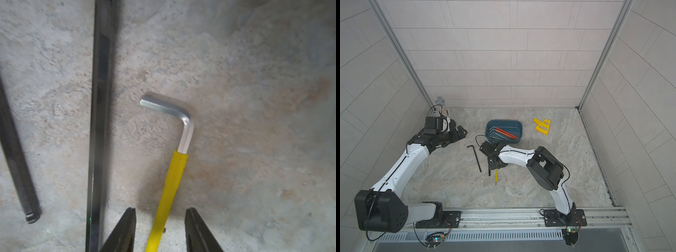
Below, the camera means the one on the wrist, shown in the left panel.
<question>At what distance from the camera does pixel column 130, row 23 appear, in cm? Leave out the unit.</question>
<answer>8.6</answer>
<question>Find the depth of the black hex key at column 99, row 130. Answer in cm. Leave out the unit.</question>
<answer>9.0</answer>
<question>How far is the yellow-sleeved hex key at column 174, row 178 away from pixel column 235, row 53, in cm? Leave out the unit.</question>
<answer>8.1</answer>
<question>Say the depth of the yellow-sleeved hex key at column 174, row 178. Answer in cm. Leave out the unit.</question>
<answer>9.1</answer>
